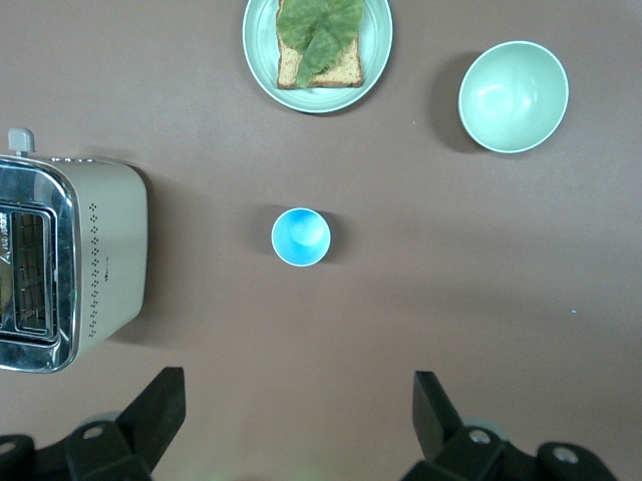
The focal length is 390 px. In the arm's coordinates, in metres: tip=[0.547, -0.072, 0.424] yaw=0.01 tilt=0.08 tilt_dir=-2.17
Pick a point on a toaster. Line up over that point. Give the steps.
Toaster: at (72, 212)
Spot straight below the gripper: (330, 247)
Gap right in the picture ≈ -0.271 m
Gap up in the picture ≈ 0.062 m
Picture right, in the arm's axes = (cos(yaw), sin(yaw)) = (cos(0.01), sin(0.01)) = (1.000, 0.010)
Picture up, in the arm's axes = (-sin(yaw), cos(yaw)) = (-0.010, 1.000)
Move = gap right * picture right + gap up * picture up = -0.271 * (1.000, 0.010) + 0.062 * (-0.010, 1.000) = (-0.272, 0.059) m
New position = tip + move = (0.547, -0.072) + (-0.272, 0.059) = (0.275, -0.013) m
Distance to move = sqrt((-0.272)^2 + 0.059^2) = 0.278 m
Lined up to begin with (within 0.02 m)? 0.278 >= 0.02, so no
